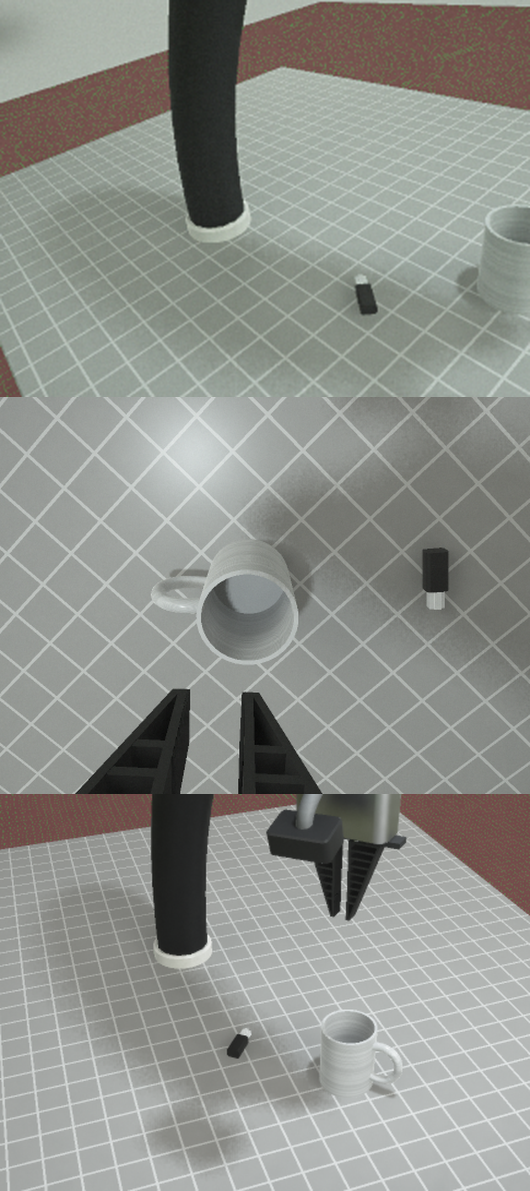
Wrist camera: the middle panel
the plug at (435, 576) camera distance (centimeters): 35.5
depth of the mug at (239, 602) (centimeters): 37.5
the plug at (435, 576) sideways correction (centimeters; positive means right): 15.3
